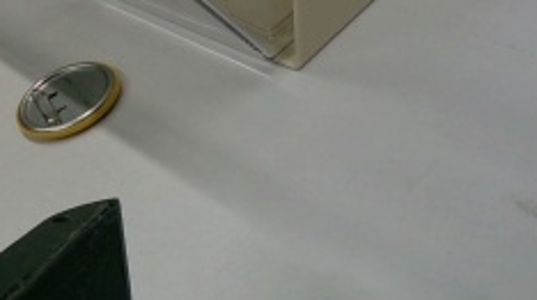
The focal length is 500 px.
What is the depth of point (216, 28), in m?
0.21
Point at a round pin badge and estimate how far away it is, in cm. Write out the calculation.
Location: (69, 97)
Edges: (19, 125), (118, 76)
Size in the image = √((118 - 19)² + (125 - 76)²) = 110 px
Real size ≈ 4.3 cm
Depth = focal length · real size / size in the image = 500 · 4.3 / 110 = 19.5 cm
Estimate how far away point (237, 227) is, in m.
0.15
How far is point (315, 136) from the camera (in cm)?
17.2
